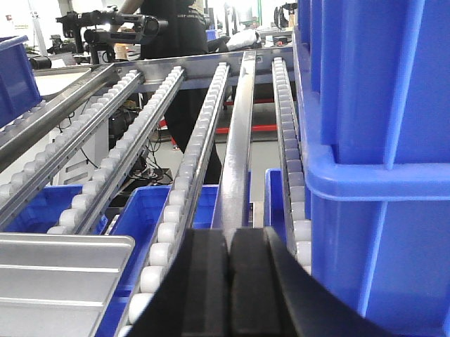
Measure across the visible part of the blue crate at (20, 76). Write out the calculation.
Actual size ≈ 19.5 cm
Opposite edges: (20, 36), (20, 114)
Size in pixels = 114 - 36 = 78 px
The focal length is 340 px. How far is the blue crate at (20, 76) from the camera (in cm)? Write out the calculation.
Depth = focal length · actual size / size in pixels = 340 · 19.5 / 78 = 85.0 cm
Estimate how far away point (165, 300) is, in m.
0.076
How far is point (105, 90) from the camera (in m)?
1.039
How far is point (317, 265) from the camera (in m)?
0.289
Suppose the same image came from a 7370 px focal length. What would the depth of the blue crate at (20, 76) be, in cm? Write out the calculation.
Depth = focal length · actual size / size in pixels = 7370 · 19.5 / 78 = 1842.5 cm
